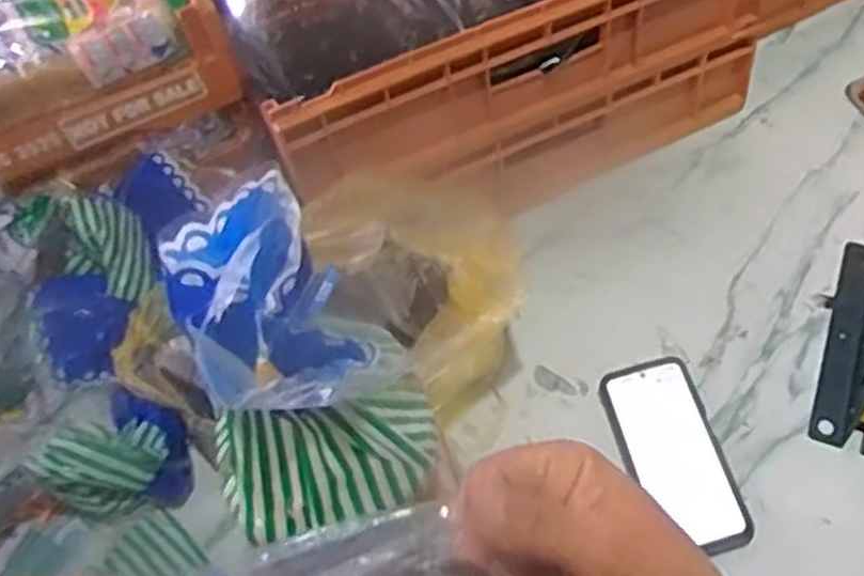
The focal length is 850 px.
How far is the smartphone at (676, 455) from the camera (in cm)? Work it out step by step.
Edges: (635, 364), (715, 555)
Real span across the line of sight ≈ 17.1 cm
Span in the image = √((715 − 635)² + (555 − 364)²) = 207 px
Distance = focal length × real span ÷ span in the image = 850 × 17.1 ÷ 207 = 70.2 cm
